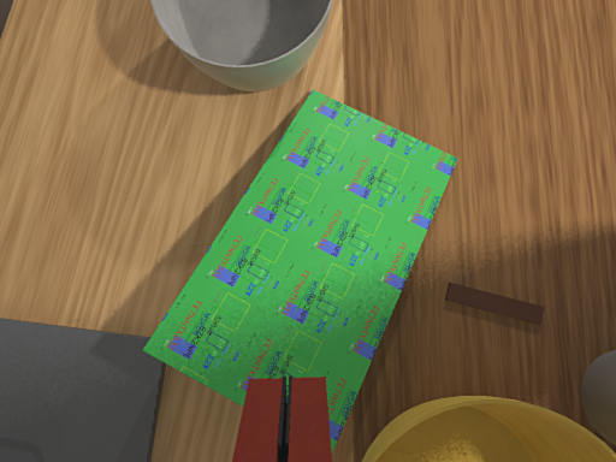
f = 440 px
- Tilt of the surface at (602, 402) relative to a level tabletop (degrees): 87
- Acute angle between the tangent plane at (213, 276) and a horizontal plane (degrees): 16
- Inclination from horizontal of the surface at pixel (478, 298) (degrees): 0
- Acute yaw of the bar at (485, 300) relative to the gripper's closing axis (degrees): 16
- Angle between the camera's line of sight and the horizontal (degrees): 82
